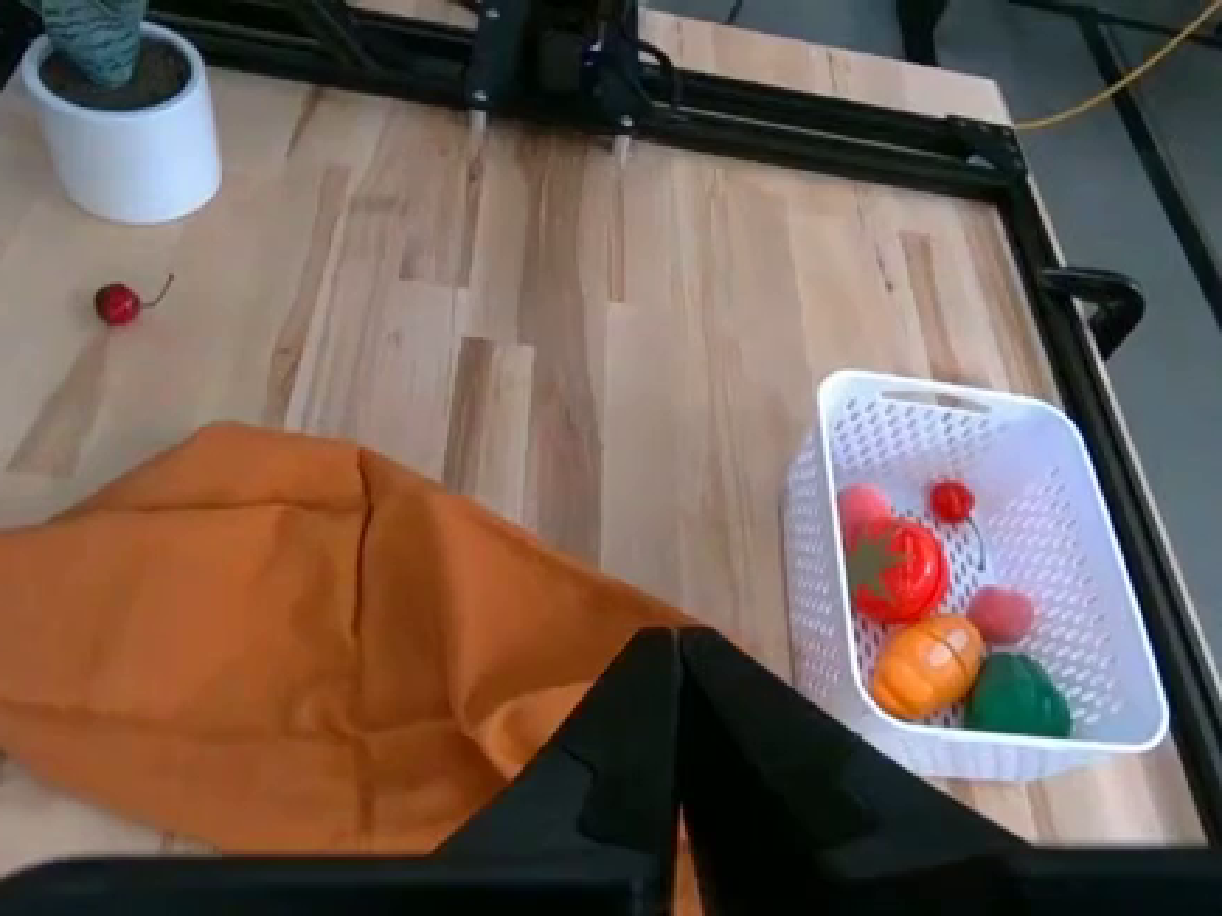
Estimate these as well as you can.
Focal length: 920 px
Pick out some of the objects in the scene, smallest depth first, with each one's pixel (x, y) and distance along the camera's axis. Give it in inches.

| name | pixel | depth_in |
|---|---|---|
| green bell pepper | [1009, 695] | 17.4 |
| orange pumpkin | [925, 667] | 17.5 |
| red tomato | [897, 568] | 18.0 |
| red cherry | [116, 304] | 19.5 |
| white plastic basket | [1009, 484] | 20.2 |
| white plant pot | [158, 164] | 20.4 |
| red cherry | [950, 501] | 20.7 |

